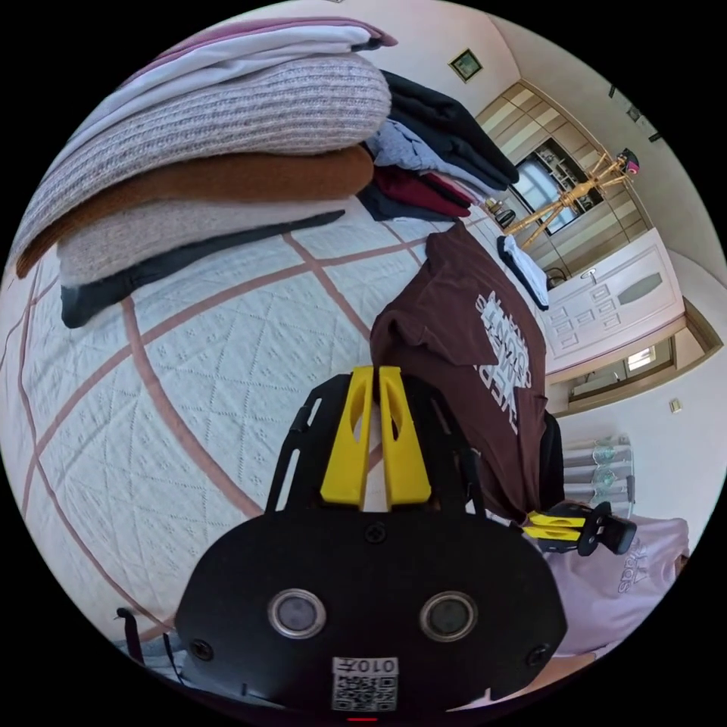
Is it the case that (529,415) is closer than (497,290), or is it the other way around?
(529,415)

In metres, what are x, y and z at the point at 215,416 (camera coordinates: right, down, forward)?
(-0.110, 0.033, 0.129)

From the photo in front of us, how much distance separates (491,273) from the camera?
43.8 centimetres

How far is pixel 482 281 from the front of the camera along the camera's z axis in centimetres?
38.7

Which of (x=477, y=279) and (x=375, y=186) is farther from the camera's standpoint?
(x=477, y=279)

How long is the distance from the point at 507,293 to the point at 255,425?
0.59 m

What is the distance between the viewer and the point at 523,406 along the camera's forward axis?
0.32m

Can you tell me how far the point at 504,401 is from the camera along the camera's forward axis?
293mm

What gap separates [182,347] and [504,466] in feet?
1.30

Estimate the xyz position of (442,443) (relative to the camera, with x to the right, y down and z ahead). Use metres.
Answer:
(0.030, 0.028, 0.077)

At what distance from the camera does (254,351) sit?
15.7 cm

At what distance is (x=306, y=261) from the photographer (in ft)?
0.67

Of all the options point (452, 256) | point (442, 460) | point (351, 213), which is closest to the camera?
point (442, 460)

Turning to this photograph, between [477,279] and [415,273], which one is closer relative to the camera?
[415,273]

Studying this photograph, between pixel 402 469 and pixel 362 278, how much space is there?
0.728 feet

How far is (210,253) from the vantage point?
0.15 metres

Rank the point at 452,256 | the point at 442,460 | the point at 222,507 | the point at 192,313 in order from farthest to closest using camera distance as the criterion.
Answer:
the point at 452,256 → the point at 192,313 → the point at 222,507 → the point at 442,460

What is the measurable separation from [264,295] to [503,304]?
0.48 m

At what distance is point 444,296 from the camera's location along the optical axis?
0.29m

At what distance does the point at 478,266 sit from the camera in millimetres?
408

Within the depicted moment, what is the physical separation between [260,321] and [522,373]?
0.45 metres

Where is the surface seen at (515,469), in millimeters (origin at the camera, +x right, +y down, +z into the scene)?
(232, 154, 261)

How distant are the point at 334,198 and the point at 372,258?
0.09 metres
